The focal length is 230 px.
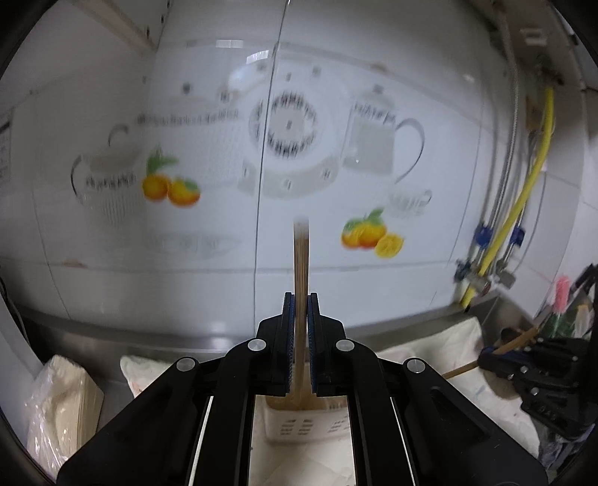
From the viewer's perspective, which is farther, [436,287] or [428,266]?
[436,287]

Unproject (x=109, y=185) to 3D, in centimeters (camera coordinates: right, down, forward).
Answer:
(-20.4, -5.9, 17.6)

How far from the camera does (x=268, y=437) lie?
0.225 meters

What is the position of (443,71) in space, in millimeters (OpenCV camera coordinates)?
(198, -237, 206)

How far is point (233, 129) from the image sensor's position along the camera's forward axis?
0.634 ft

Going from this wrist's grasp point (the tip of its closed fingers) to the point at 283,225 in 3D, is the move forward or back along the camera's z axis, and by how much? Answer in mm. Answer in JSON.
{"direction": "forward", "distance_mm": 118}

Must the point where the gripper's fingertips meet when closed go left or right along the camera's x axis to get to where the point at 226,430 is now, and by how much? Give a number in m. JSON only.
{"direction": "left", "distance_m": 0.017}

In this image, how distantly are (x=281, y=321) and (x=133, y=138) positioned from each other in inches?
8.69

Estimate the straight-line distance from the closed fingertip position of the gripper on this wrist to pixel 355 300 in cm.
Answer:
21.5

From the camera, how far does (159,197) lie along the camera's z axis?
200mm

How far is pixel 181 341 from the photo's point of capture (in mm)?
265

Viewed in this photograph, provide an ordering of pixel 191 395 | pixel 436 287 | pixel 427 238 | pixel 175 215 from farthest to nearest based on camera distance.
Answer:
pixel 436 287 > pixel 427 238 > pixel 175 215 > pixel 191 395

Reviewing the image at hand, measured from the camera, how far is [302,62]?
0.178 m

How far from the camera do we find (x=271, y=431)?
0.210m

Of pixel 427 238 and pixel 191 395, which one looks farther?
pixel 427 238

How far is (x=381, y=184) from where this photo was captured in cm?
25.6

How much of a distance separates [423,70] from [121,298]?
1.622 feet

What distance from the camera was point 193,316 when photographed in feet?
0.881

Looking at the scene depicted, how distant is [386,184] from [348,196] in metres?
0.053

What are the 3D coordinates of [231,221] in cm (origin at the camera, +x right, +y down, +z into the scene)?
(-7.2, -2.1, 23.1)

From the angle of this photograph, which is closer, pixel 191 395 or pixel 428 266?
pixel 191 395

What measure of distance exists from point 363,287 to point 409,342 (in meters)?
0.182

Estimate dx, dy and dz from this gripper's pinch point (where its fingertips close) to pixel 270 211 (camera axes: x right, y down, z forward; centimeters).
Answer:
(-3.2, -6.6, 10.7)

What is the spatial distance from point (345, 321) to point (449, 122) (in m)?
0.335

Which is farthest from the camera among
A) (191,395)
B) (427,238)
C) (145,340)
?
(427,238)

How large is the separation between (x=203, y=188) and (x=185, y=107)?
85 mm

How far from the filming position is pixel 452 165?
27.0 centimetres
